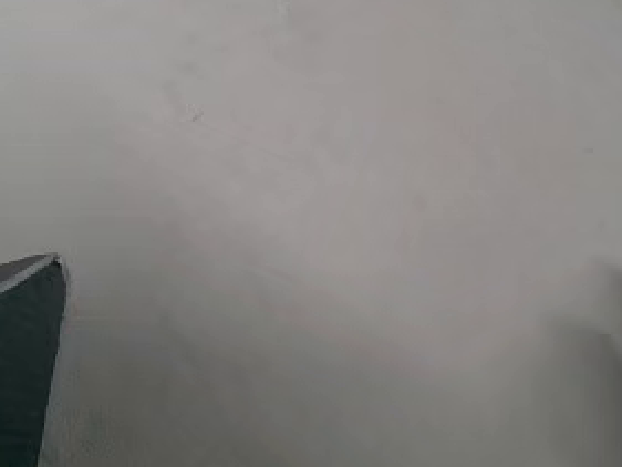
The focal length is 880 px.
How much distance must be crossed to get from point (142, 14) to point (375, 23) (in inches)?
1.49

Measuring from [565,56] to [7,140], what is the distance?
89mm

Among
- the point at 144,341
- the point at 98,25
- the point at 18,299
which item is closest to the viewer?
the point at 18,299

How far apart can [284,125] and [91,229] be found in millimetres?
33

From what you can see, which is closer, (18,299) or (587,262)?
(18,299)

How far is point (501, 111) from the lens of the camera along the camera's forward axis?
0.13m

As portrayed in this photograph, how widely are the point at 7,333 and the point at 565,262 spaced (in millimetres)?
73

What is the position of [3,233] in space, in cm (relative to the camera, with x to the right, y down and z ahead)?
(-4.0, 0.0, 11.2)

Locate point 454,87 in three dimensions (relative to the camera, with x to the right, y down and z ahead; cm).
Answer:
(2.2, -2.3, 13.7)

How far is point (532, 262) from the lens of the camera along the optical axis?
11.8 cm

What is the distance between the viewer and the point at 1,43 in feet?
0.44

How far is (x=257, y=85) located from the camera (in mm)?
133

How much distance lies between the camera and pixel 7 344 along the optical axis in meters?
0.08

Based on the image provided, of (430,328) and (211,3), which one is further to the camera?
(211,3)

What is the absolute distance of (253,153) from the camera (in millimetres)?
125

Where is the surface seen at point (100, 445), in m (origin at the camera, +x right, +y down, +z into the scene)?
(-0.024, 0.024, 0.098)

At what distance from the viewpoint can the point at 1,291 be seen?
81mm

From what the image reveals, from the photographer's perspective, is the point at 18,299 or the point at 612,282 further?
the point at 612,282

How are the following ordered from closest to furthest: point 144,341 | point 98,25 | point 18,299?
point 18,299, point 144,341, point 98,25

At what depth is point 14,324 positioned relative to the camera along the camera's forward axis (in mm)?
83

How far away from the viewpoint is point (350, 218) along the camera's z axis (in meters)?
0.12

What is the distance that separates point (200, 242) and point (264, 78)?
0.107 feet
